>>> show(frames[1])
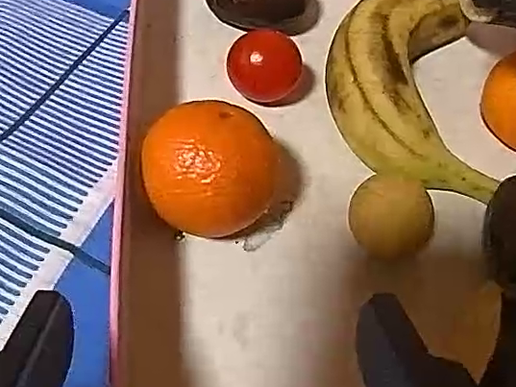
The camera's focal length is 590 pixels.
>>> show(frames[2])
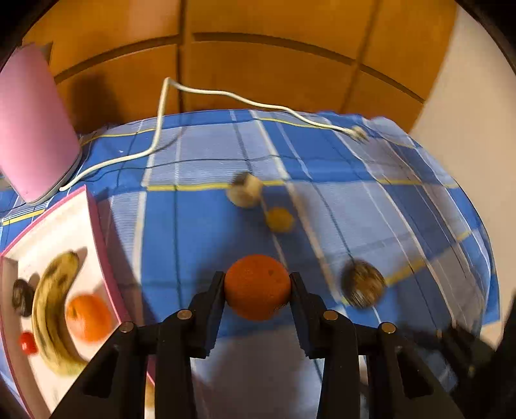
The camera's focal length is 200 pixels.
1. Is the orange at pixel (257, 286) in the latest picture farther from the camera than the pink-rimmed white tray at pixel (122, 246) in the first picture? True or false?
False.
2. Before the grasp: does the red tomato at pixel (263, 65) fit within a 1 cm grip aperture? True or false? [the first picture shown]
False.
